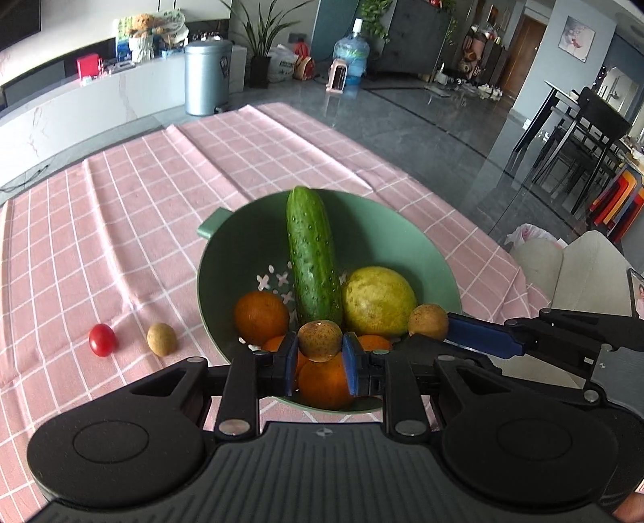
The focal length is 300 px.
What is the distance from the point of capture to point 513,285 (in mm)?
367

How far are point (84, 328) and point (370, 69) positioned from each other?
2.781 meters

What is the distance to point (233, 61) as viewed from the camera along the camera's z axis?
141.9 centimetres

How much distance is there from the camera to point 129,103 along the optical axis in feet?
3.810

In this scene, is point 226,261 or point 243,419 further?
point 226,261

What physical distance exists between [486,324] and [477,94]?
4.790 meters

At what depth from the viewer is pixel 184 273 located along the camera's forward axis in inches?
10.97

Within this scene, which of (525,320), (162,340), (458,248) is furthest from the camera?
(458,248)

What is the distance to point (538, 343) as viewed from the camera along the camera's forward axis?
130 millimetres

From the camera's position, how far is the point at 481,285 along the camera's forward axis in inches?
13.63

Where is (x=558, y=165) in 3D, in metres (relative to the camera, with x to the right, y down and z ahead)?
(2.513, -1.103, 2.342)

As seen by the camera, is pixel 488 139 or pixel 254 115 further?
pixel 488 139

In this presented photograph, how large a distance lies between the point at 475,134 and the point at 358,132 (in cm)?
122.2

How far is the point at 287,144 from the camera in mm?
469

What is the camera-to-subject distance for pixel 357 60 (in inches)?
75.39

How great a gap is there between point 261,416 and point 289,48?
2477mm

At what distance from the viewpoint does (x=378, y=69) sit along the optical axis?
89.41 inches

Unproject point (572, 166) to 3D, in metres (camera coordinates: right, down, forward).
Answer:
(2.678, -1.105, 2.255)

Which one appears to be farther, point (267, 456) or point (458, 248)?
point (458, 248)

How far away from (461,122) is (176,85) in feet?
7.195

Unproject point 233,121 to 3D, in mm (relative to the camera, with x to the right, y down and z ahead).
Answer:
(-169, -278, 500)

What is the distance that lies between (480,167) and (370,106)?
33.17 inches

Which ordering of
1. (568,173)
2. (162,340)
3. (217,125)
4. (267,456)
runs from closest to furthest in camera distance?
(267,456) → (162,340) → (217,125) → (568,173)
